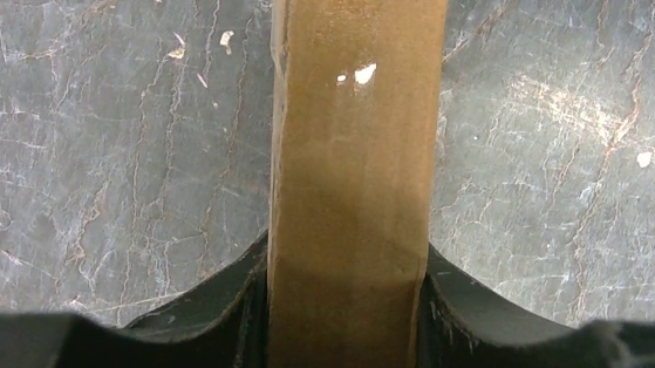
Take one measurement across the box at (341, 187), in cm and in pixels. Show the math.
Actual size ≈ 3.2 cm
Opposite edges: (272, 184), (430, 191)
Apparent size = √((430 − 272)² + (191 − 184)²) = 158 px
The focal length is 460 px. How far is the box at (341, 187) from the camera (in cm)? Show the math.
Distance = focal length × actual size / apparent size = 460 × 3.2 / 158 = 9.3 cm
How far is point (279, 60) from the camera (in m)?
0.089
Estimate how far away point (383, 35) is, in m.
0.088
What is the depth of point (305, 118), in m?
0.089
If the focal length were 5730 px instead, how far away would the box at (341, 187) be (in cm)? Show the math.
Distance = focal length × actual size / apparent size = 5730 × 3.2 / 158 = 116.1 cm
